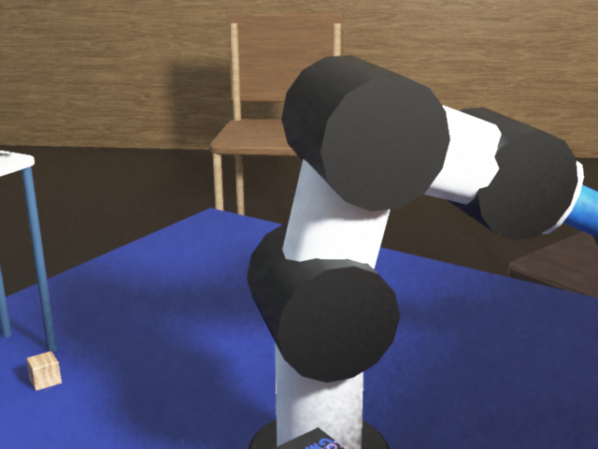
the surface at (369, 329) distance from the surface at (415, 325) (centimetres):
42.1
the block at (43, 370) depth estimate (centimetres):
88.4
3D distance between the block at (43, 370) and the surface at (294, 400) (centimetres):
36.8
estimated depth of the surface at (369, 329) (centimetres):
62.5
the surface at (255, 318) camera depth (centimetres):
105.2
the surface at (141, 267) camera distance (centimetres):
122.1
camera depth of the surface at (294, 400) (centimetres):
66.7
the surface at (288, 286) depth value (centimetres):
60.7
